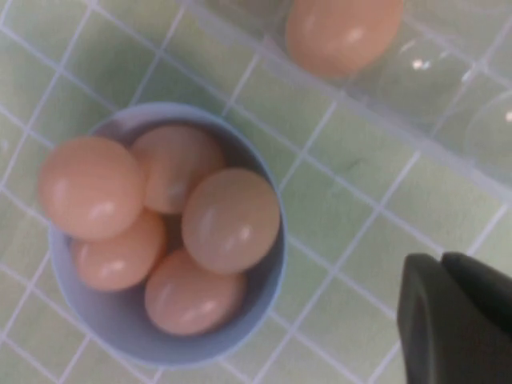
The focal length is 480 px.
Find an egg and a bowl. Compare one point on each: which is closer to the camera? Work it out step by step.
Egg: pixel (232, 218), depth: about 20.5 cm
Bowl: pixel (116, 318), depth: about 25.1 cm
Compare the depths: 20.5 < 25.1
Closer to the camera: egg
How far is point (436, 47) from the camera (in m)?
0.24
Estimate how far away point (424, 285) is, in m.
0.10
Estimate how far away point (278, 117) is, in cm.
26.0
